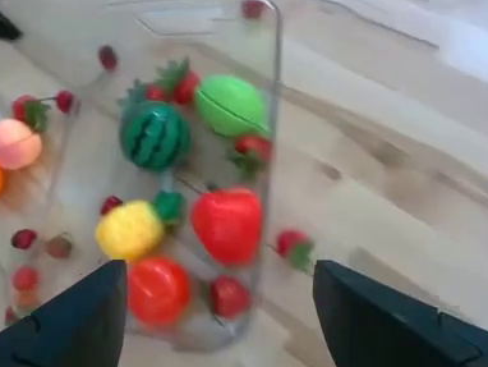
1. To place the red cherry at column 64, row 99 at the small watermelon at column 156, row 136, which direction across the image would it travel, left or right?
right
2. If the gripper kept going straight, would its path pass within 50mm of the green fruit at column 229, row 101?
yes
